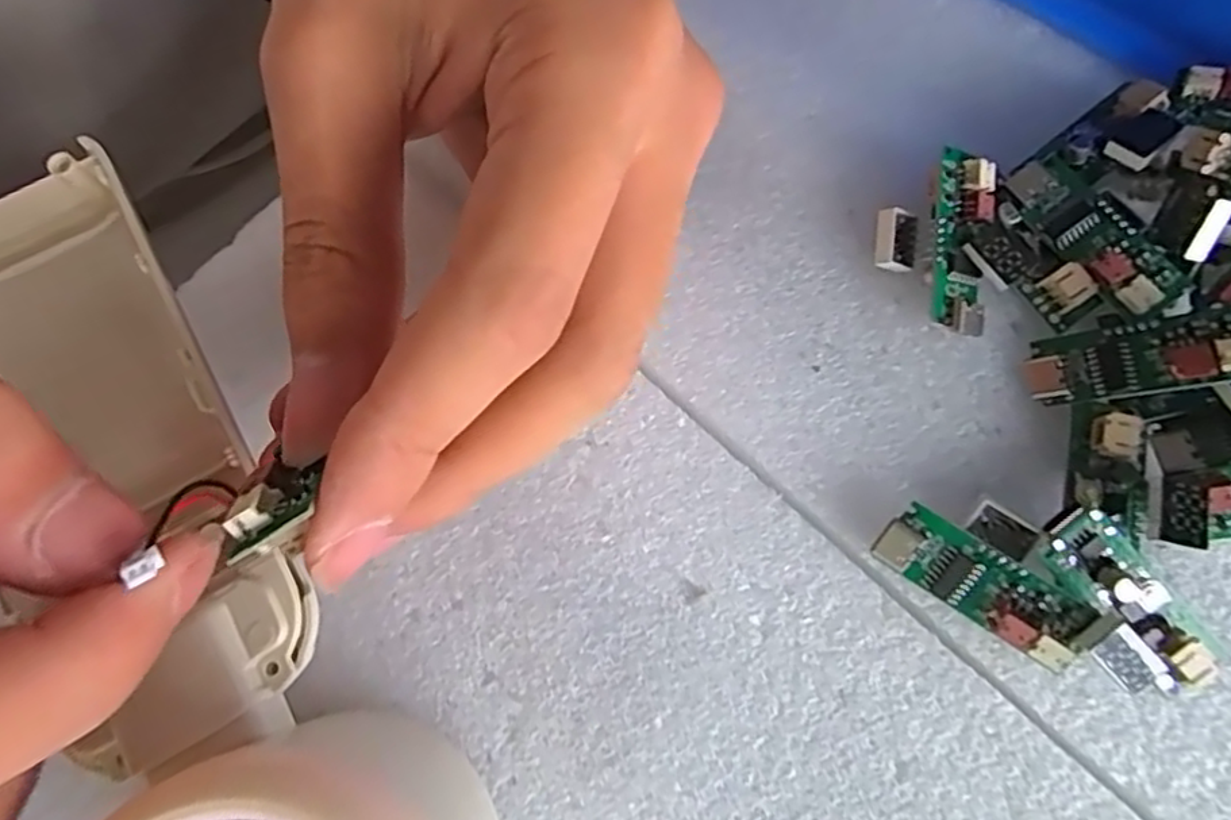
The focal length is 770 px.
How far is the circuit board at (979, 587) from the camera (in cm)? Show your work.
Edges: (885, 527), (1090, 648)
Actual size ≈ 4.4 cm
Size in the image = √((1090 - 885)² + (648 - 527)²) = 238 px
Distance from the camera = focal length · actual size / size in the image = 770 · 4.4 / 238 = 14.2 cm
